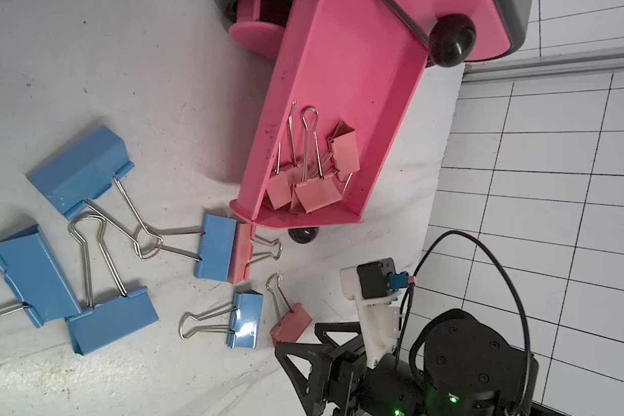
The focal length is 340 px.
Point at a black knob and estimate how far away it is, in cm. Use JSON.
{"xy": [454, 33], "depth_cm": 22.5}
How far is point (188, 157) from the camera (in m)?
0.267
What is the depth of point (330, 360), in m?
0.312
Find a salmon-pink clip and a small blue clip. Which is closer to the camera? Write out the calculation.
Salmon-pink clip: pixel (293, 323), depth: about 40.3 cm
Small blue clip: pixel (74, 178), depth: about 19.4 cm
Compare the depths: 19.4 < 40.3
Answer: small blue clip
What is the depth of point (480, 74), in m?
0.805
